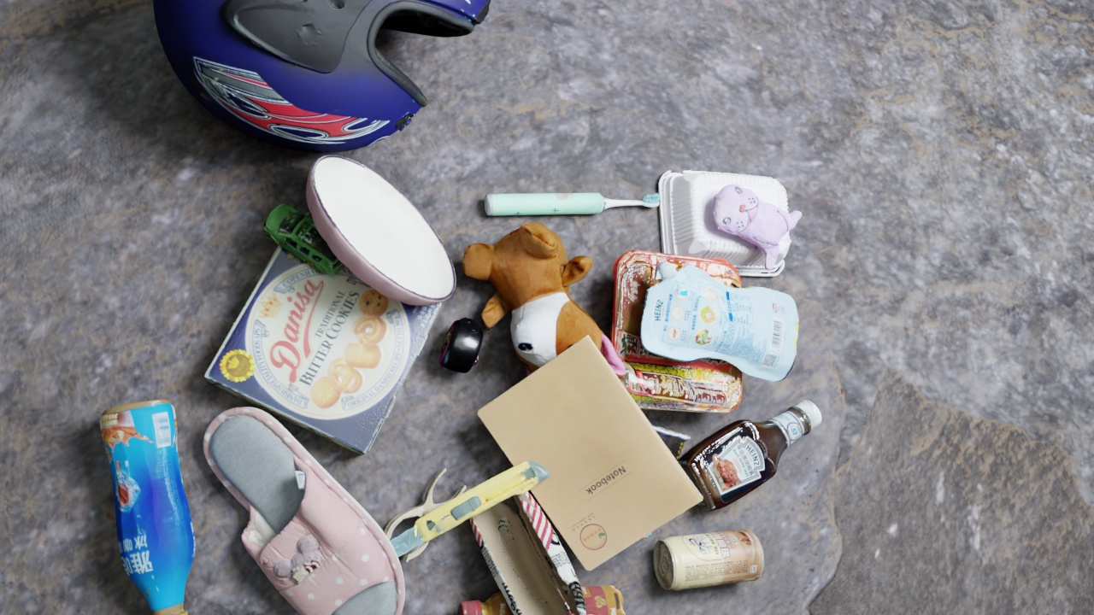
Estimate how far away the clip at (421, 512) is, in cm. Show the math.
Edge pixels: (398, 554), (466, 486)
True size across the view ≈ 10.3 cm
Size in pixels = sqrt((466 - 398)^2 + (554 - 486)^2) = 96 px
Focal length ≈ 780 px
Depth = focal length * true size / size in pixels = 780 * 10.3 / 96 = 83.7 cm
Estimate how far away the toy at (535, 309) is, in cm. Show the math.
Edge pixels: (465, 249), (624, 374)
True size across the view ≈ 22.3 cm
Size in pixels = sqrt((624 - 465)^2 + (374 - 249)^2) = 202 px
Depth = focal length * true size / size in pixels = 780 * 22.3 / 202 = 86.1 cm
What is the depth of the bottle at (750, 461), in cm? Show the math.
Edge pixels: (695, 485), (819, 408)
True size across the view ≈ 17.7 cm
Size in pixels = sqrt((819 - 695)^2 + (485 - 408)^2) = 146 px
Depth = focal length * true size / size in pixels = 780 * 17.7 / 146 = 94.6 cm
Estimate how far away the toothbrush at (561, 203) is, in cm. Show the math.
Edge pixels: (483, 204), (659, 204)
True size across the view ≈ 21.3 cm
Size in pixels = 659 - 483 = 176 px
Depth = focal length * true size / size in pixels = 780 * 21.3 / 176 = 94.4 cm
